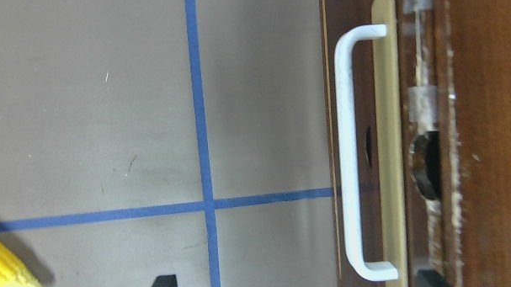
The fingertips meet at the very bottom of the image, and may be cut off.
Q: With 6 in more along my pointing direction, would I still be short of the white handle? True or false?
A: false
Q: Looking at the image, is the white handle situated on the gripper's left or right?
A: right
